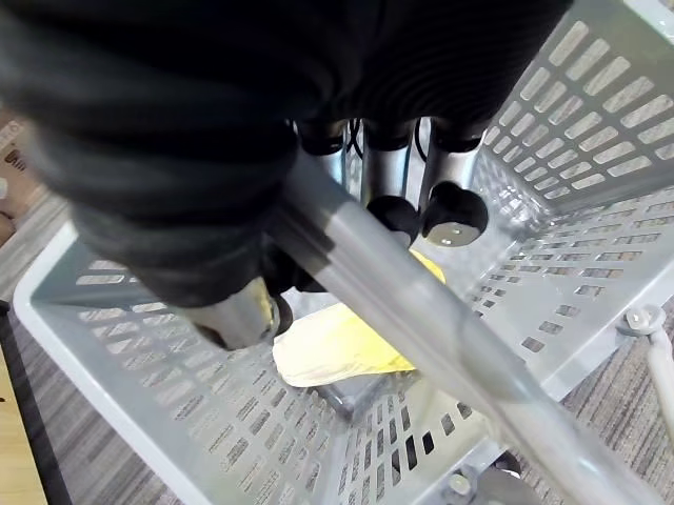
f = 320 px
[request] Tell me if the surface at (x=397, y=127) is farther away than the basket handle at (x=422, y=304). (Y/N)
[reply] Y.
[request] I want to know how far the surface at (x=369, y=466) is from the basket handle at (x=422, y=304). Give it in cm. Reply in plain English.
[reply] The surface at (x=369, y=466) and the basket handle at (x=422, y=304) sit about 23.2 cm from each other.
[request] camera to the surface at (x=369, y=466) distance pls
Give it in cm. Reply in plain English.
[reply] The estimated depth of the surface at (x=369, y=466) from the camera is 25.5 cm.
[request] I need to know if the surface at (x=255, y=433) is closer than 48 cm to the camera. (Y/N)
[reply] Y.
